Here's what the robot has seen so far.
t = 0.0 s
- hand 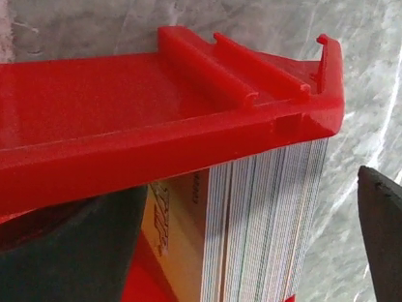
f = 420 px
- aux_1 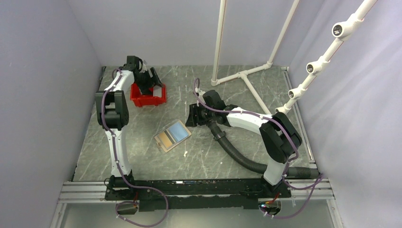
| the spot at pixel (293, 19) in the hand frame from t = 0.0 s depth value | 172 mm |
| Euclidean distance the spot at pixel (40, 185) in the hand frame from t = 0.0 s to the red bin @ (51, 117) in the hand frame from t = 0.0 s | 29 mm |
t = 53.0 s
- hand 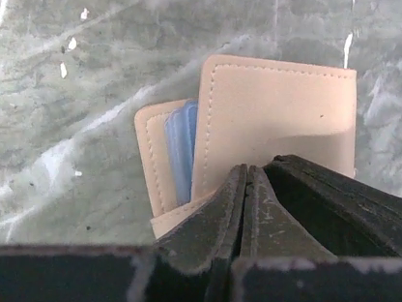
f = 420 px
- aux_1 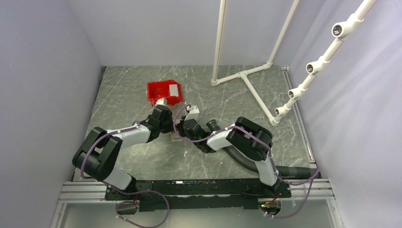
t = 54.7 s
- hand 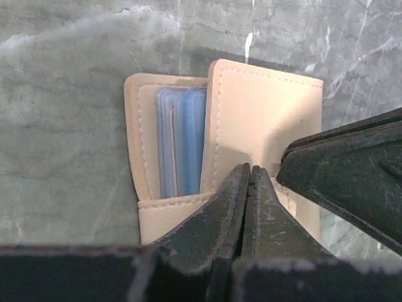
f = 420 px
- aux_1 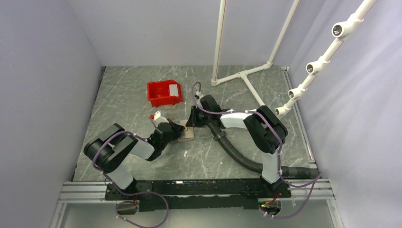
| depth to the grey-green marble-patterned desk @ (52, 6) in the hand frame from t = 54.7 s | 118 mm |
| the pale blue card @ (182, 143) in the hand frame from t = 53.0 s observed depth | 156 mm |
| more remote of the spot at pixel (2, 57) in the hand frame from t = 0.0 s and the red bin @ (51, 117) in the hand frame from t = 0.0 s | The spot at pixel (2, 57) in the hand frame from t = 0.0 s |
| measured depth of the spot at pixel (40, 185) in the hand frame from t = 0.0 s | 86 mm |
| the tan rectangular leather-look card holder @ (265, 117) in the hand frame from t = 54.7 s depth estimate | 149 mm |
